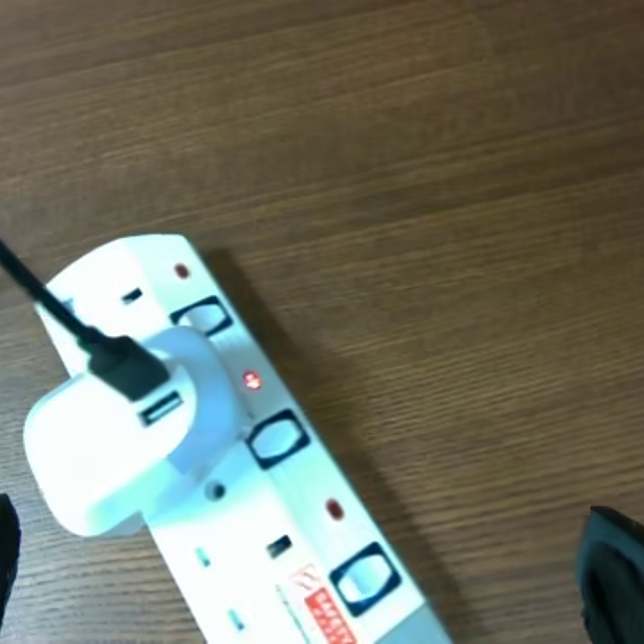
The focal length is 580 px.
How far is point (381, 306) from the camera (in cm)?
23.8
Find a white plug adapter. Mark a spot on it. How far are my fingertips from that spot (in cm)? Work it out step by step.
Where the fingertips would meet: pixel (297, 533), depth ~ 9.5 cm
White plug adapter: pixel (122, 455), depth ~ 17.3 cm
Ahead = object depth - fingertip depth = 17.3 - 9.5 = 7.8 cm
Right of the fingertips ~ -5.2 cm
Down from the fingertips ~ 0.5 cm
Straight-line distance = sqrt(ahead**2 + right**2 + down**2) = sqrt(7.8**2 + (-5.2)**2 + 0.5**2) = 9.4 cm
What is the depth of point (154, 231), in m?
0.264
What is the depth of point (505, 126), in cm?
26.0
